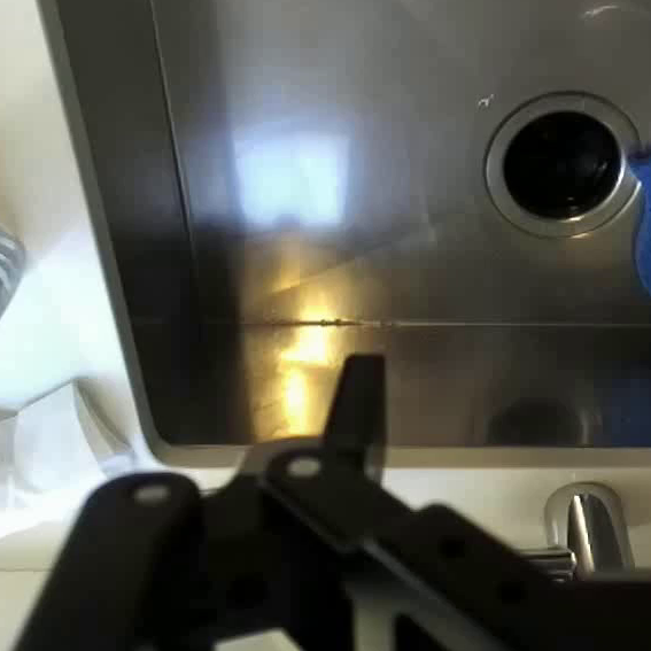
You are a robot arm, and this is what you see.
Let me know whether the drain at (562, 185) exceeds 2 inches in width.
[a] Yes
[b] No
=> a
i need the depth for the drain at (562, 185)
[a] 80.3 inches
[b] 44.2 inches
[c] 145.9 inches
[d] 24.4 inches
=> d
